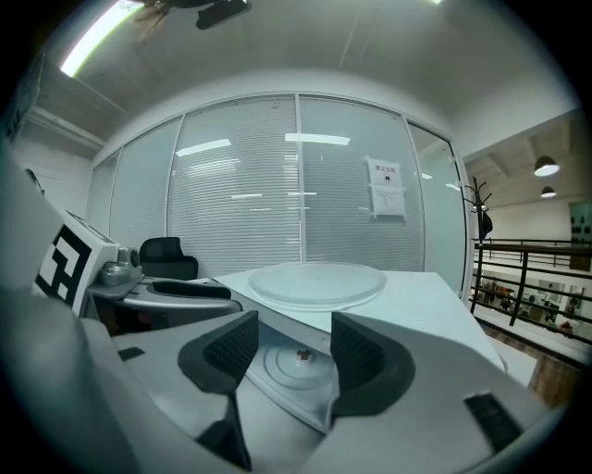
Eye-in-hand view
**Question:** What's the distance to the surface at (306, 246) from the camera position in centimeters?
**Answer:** about 91.4 cm

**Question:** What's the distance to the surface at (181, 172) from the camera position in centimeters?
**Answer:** about 86.3 cm

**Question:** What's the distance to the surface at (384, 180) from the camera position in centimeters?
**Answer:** about 90.7 cm

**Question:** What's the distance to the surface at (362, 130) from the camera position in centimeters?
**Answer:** about 90.1 cm

